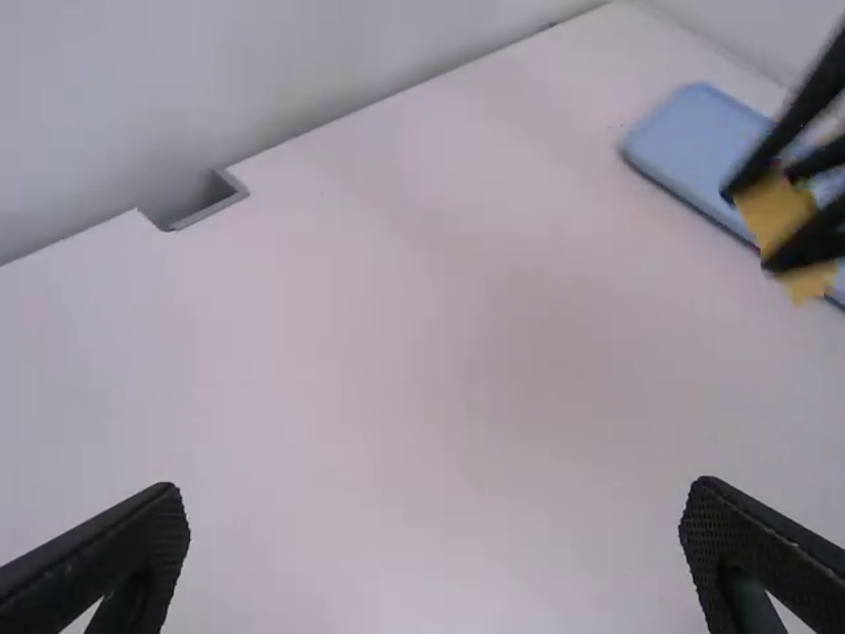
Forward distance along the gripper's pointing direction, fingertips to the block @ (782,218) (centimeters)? 12 centimeters
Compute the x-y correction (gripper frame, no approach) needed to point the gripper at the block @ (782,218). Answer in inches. right 5 inches / up 1 inch
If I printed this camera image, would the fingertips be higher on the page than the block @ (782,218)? no
